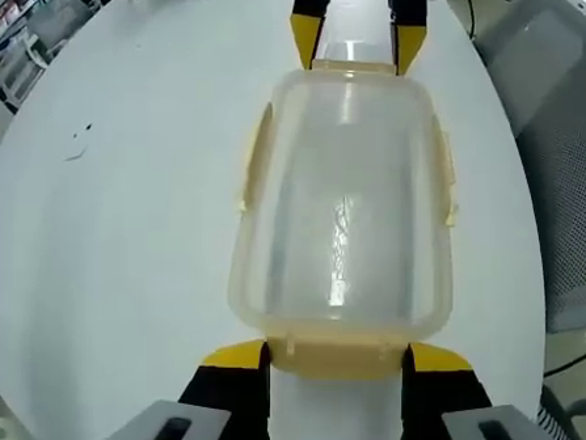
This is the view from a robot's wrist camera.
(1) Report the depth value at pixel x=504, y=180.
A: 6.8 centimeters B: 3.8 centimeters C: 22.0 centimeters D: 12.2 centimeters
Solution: C
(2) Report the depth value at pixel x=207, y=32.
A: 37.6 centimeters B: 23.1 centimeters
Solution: A
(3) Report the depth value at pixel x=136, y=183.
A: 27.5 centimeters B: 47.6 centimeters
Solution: A
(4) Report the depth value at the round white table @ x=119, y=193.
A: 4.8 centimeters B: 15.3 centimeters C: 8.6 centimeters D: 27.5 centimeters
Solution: D
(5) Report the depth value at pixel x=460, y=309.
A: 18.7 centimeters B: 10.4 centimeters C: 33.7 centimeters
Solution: A
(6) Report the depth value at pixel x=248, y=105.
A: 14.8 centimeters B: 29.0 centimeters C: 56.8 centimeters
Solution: B
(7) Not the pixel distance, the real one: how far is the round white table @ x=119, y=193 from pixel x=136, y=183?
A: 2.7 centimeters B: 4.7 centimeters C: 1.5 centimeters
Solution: A
